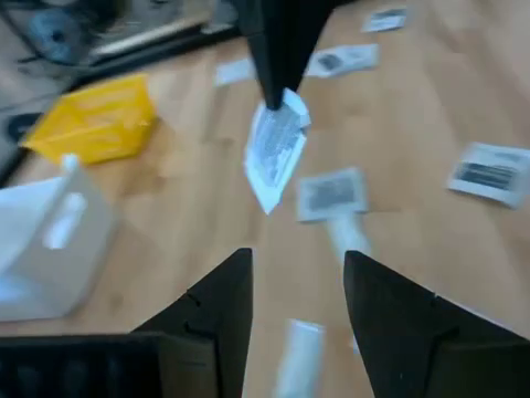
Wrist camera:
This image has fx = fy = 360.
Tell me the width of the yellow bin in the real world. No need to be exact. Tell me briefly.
I'd put it at 169 mm.
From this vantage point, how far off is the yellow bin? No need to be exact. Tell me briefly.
About 529 mm from the camera.
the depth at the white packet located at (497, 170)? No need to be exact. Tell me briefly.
The depth is 270 mm.
